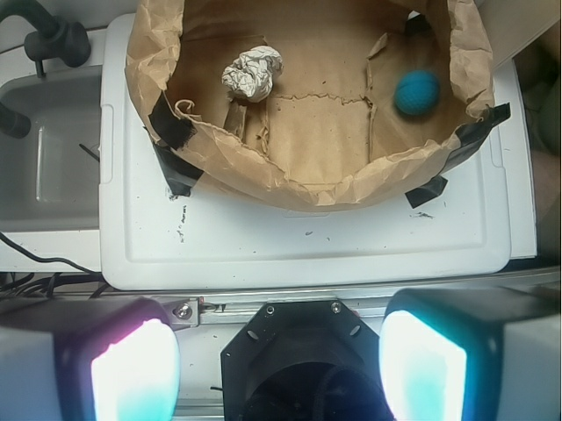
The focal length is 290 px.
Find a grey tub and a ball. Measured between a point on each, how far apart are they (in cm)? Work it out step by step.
Grey tub: at (44, 149), depth ≈ 32.6 cm
Ball: at (417, 92), depth ≈ 26.3 cm
Difference in the image plane ≈ 40.7 cm
Depth difference = 32.6 - 26.3 = 6.3 cm
Distance = √(difference in the image plane² + depth difference²) = √(40.7² + 6.3²) = 41.2 cm
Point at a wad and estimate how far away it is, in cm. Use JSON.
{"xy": [253, 72], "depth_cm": 24.7}
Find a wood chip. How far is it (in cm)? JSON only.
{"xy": [235, 115], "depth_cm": 27.5}
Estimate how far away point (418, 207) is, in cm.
28.2
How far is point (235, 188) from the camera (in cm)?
18.7
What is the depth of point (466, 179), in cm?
28.2
